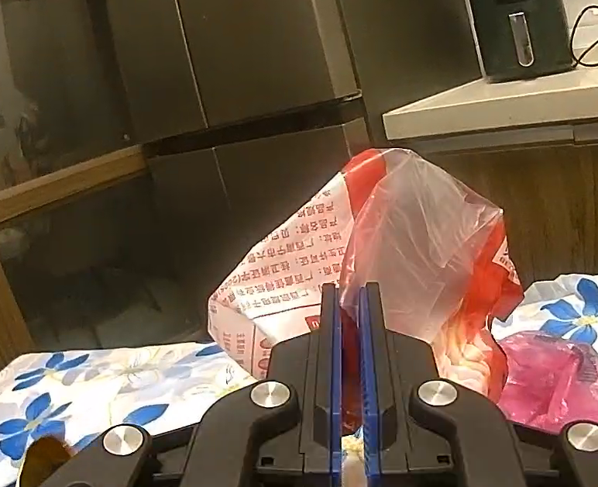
what depth is the surface at x=55, y=29 at
Use a full sentence.
Relative to the camera, the surface at x=55, y=29 sits at a depth of 111.4 centimeters.
Judging from the image, how far is the surface at x=55, y=29 from the surface at x=402, y=433? Use a full sentence.
A string stretched from the surface at x=55, y=29 to the surface at x=402, y=433 would measure 139.4 centimeters.
Need the closer of the surface at x=54, y=167 and the surface at x=469, y=355 to the camera. Use a full sentence.
Between the surface at x=54, y=167 and the surface at x=469, y=355, the one that comes first in depth is the surface at x=469, y=355.
How far is the surface at x=53, y=103 from me, looking through this camera? Use a full sentence.
The z-distance from the camera to the surface at x=53, y=103 is 114.8 centimeters.
Relative to the camera, is the surface at x=457, y=90 nearer than the surface at x=445, y=416? Answer yes or no.
No.
What's the depth to the surface at x=402, y=433? Use a full sentence.
The picture puts the surface at x=402, y=433 at a depth of 7.8 centimeters.
